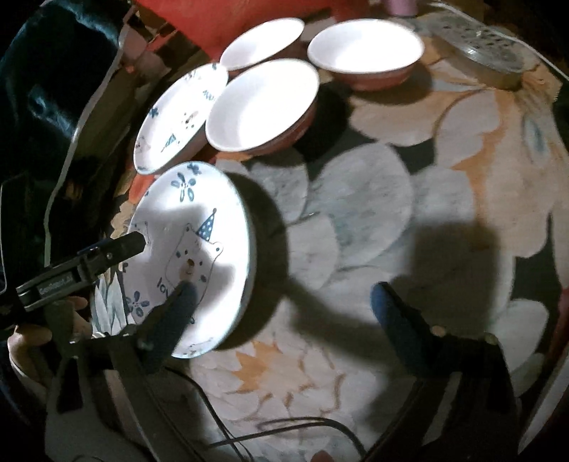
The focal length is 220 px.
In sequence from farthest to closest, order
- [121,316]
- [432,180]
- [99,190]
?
1. [99,190]
2. [121,316]
3. [432,180]

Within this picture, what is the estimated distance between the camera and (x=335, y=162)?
0.577 feet

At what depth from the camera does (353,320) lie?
0.466 feet

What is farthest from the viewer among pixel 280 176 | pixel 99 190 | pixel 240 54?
pixel 99 190

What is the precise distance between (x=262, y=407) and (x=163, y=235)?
0.213 metres

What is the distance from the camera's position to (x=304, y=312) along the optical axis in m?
0.158

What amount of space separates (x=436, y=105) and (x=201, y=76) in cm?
32.0

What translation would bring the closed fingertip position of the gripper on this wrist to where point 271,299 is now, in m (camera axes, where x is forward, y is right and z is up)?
(0.042, -0.009, -0.022)

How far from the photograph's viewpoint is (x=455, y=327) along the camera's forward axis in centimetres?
10.8

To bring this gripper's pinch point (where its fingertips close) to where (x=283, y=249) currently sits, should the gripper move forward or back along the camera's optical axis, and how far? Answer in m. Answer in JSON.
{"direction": "forward", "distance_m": 0.048}

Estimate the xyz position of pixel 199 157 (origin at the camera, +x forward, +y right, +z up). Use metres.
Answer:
(0.245, -0.099, 0.084)

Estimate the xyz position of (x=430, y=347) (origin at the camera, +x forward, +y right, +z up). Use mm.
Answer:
(59, 57, -46)

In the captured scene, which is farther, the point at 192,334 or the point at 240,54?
the point at 240,54

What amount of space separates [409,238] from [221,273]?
15.7 centimetres

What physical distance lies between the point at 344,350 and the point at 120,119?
606mm

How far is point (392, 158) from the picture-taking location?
6.14 inches

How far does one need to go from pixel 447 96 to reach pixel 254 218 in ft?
0.765

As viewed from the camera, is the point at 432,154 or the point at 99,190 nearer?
the point at 432,154

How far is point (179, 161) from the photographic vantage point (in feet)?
0.727

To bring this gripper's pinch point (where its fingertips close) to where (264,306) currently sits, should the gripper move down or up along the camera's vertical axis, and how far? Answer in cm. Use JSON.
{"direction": "down", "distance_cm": 3.0}

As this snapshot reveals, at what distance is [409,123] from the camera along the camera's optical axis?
0.154 m

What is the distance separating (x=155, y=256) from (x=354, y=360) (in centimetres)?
23.3

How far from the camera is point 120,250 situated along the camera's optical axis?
0.136 m

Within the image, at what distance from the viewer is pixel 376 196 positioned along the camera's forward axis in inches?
6.13

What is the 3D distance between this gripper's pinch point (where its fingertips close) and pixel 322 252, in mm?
49

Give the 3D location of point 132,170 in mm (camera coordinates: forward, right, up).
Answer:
(330, -278, 104)

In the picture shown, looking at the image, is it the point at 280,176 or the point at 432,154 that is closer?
the point at 432,154
